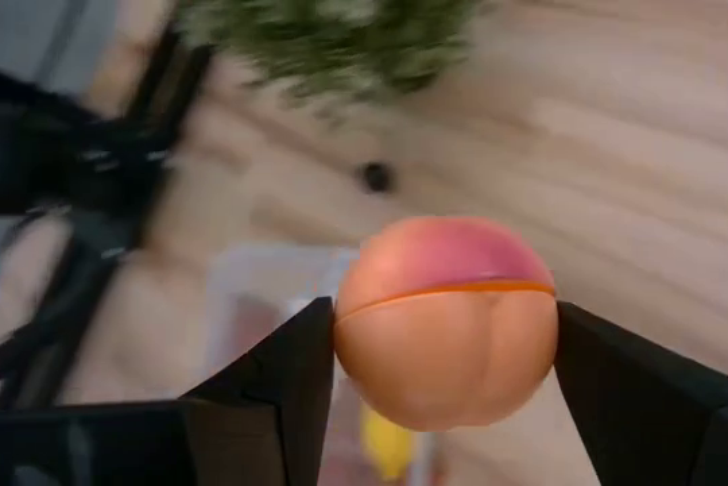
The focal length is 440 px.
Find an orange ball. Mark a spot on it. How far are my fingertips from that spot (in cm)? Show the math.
Where the fingertips would meet: at (441, 322), depth ≈ 10.9 cm
Orange ball: at (446, 328), depth ≈ 8.4 cm
Ahead = object depth - fingertip depth = 8.4 - 10.9 = -2.5 cm
Right of the fingertips ≈ -0.1 cm
Down from the fingertips ≈ -0.3 cm
Distance = √(ahead² + right² + down²) = √((-2.5)² + (-0.1)² + (-0.3)²) = 2.5 cm
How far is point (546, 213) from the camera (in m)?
0.312
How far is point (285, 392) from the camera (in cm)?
6.6
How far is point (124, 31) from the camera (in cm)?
48.5
